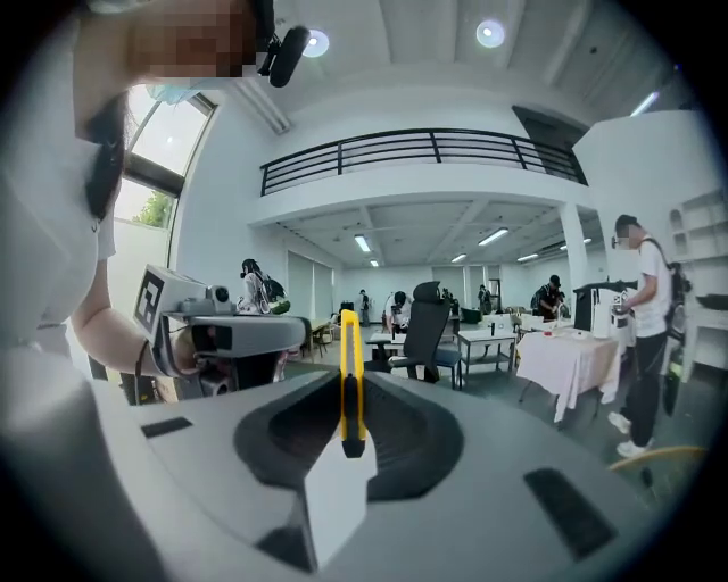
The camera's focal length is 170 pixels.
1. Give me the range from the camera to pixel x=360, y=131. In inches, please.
Around 86.3 inches.
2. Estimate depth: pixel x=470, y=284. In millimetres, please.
I'd say 4538 millimetres.
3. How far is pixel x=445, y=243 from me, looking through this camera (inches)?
158.0 inches from the camera.
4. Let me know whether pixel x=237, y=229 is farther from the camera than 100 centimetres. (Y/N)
Y.
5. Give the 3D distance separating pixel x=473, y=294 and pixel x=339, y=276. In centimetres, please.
My estimate is 405.4 centimetres.
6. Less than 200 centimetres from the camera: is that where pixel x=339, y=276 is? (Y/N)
N.
